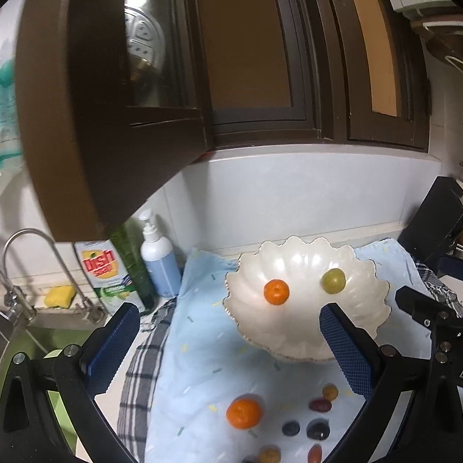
The range from the camera to the smaller orange @ 276,290 is 369 mm.
The distance from the camera to the faucet @ 96,314 comes out to 409 mm.
The true width of the smaller orange @ 276,290 is 46 mm.
